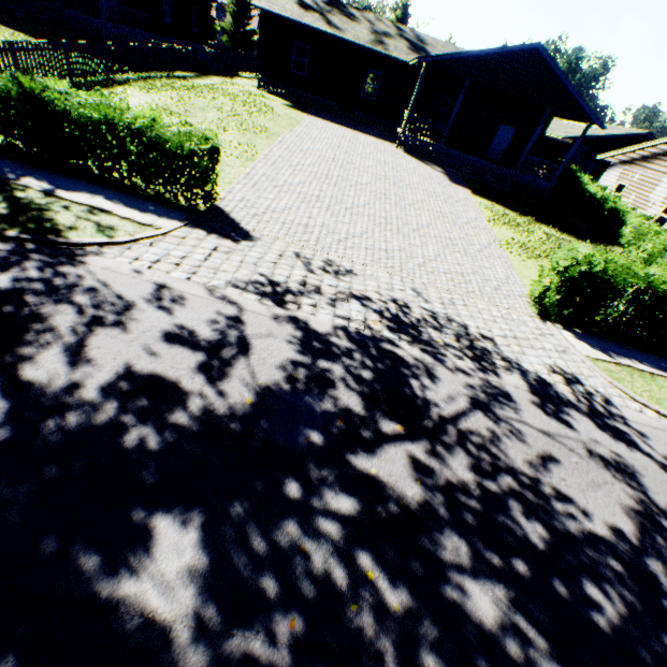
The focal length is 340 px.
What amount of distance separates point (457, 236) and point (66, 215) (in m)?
11.7

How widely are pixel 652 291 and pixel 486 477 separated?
822cm

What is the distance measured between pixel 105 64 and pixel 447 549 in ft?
71.2

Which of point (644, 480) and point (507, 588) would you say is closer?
point (507, 588)

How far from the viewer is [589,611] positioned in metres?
3.78

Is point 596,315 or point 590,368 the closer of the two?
point 590,368

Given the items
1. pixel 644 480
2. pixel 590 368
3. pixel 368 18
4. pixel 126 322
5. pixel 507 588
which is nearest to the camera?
pixel 507 588

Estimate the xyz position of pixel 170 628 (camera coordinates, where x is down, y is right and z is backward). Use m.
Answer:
(2.37, -1.31, -2.79)

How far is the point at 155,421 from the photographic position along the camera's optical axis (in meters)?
4.13

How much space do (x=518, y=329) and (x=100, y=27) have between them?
2814 cm

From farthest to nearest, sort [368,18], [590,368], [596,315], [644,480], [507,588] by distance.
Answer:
[368,18] > [596,315] > [590,368] > [644,480] > [507,588]

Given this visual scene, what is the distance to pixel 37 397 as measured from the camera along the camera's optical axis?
3964mm

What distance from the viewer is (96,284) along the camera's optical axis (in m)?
5.75

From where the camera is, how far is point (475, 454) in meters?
5.11

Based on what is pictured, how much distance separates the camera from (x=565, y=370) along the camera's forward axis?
7.83m

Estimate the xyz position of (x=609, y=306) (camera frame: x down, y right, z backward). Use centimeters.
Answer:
(-75, 760, -936)

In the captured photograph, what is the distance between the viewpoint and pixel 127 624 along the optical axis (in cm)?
275

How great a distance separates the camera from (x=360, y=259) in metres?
9.57

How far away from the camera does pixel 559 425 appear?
6181 millimetres

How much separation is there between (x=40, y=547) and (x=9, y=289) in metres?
4.01

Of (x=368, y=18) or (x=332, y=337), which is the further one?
(x=368, y=18)

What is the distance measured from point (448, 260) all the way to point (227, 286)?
7418mm

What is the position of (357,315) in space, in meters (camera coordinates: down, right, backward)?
(-0.39, 0.50, -7.17)
